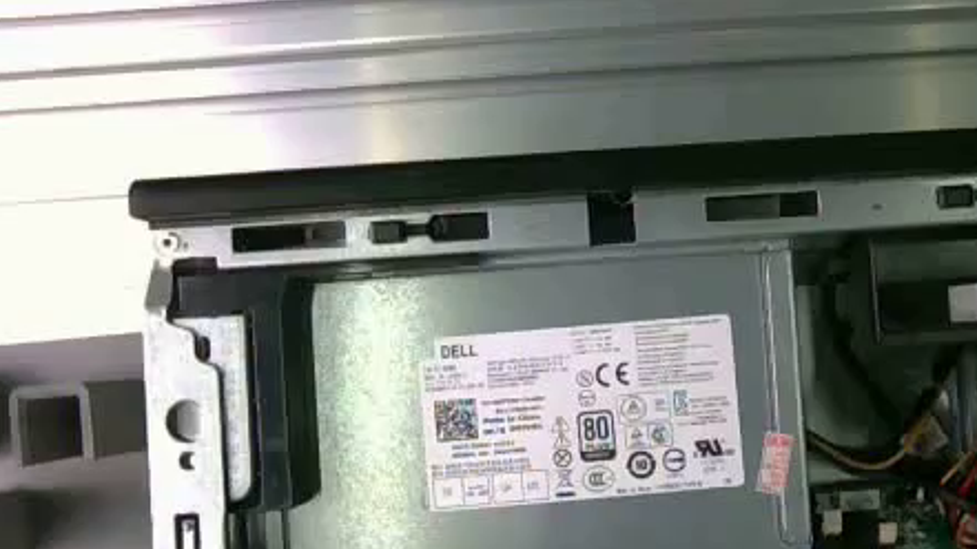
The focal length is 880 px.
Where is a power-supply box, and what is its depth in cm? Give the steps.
Position in the image: (552, 421)
Edges: (315, 433), (799, 398)
Span in the image = sqrt((799 - 315)^2 + (433 - 398)^2) = 485 px
True span: about 11.9 cm
Distance = focal length * true span / span in the image = 880 * 11.9 / 485 = 21.6 cm
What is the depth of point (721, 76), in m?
0.378
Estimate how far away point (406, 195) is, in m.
0.205
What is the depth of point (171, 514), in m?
0.198
